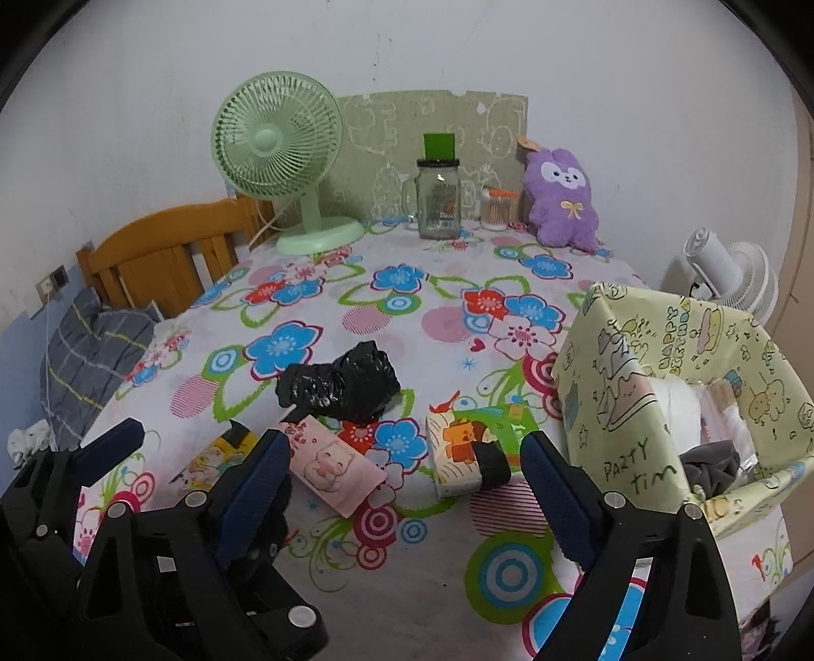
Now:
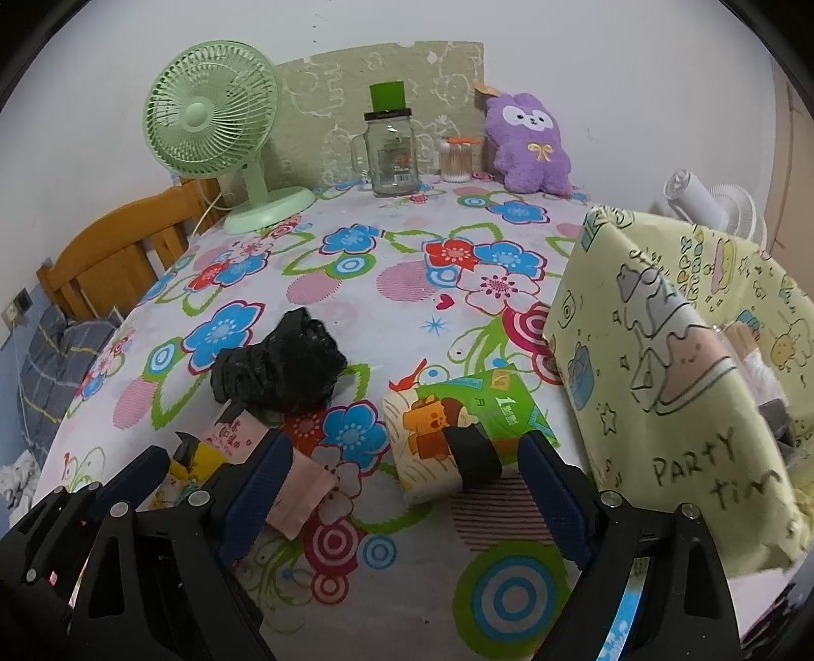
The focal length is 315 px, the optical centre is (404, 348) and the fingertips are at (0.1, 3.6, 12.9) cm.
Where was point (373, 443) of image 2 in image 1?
[415, 451]
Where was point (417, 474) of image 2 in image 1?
[451, 472]
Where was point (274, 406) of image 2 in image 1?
[335, 414]
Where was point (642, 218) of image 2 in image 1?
[634, 292]
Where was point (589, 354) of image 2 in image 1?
[577, 389]
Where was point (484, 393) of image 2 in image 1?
[503, 420]
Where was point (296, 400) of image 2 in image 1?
[356, 412]
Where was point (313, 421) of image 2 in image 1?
[366, 430]
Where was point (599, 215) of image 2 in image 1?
[597, 290]
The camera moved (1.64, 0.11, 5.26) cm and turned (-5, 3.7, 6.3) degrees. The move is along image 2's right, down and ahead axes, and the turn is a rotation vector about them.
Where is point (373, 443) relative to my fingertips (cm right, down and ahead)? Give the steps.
Same point in image 1: (415, 451)
Lens distortion: small
Corrected for the turn = (415, 451) rotated by (5, -3.7, -6.3) degrees = (404, 421)
Disparity in x = 404 − 373 = 31 px
Pixels from centre = 404 − 404 = 0 px
Depth = (focal length × move right − pixels from centre × move ahead) / disparity = (315 × 1.64 − 0 × 5.26) / 31 = (516.6 − 0) / 31 = 516.6 / 31 = 16.7 cm
Right of the camera ≈ -1.7 cm
Down from the camera ≈ 5.2 cm
From the fingertips = (right, down, depth) − fingertips = (-1.7, 5.2, 16.7) − (0.1, 3.6, 12.9) = (-1.8, 1.6, 3.8) cm
Between the fingers? no
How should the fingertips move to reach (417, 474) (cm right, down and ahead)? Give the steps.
Same point in image 1: (451, 472)
Lens distortion: small
Corrected for the turn = (451, 472) rotated by (5, -3.7, -6.3) degrees = (441, 436)
Disparity in y = 436 − 474 = -38 px
Pixels from centre = 436 − 348 = 88 px
Depth = (focal length × move down − pixels from centre × move ahead) / disparity = (315 × 0.11 − 88 × 5.26) / (-38) = (34.65 − 462.88) / (-38) = -428.23 / (-38) = 11.3 cm
Right of the camera ≈ 0.5 cm
Down from the camera ≈ 4.8 cm
From the fingertips = (right, down, depth) − fingertips = (0.5, 4.8, 11.3) − (0.1, 3.6, 12.9) = (0.4, 1.2, -1.6) cm
Between the fingers? yes
